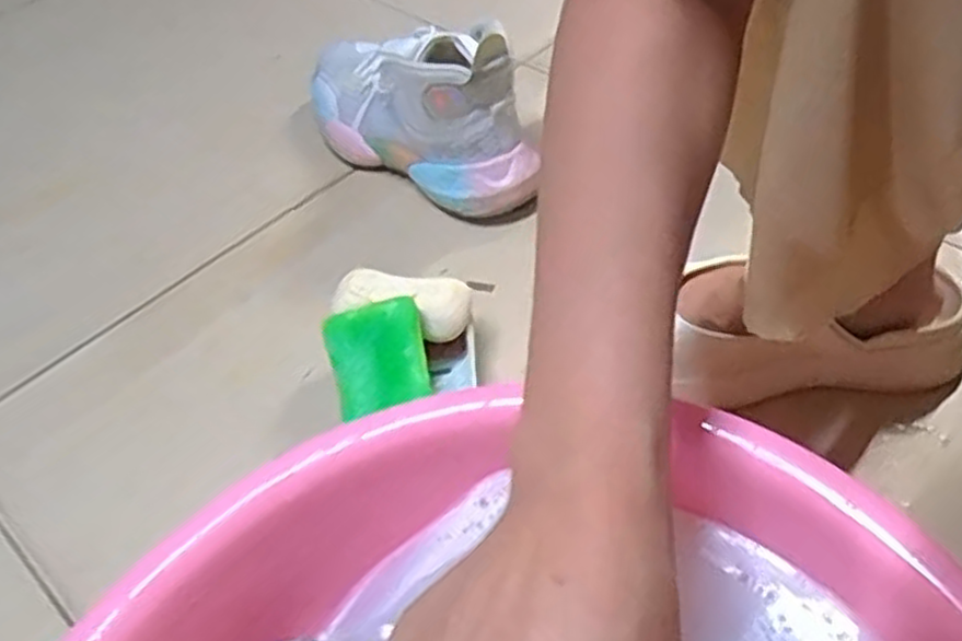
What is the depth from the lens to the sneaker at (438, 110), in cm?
73.5
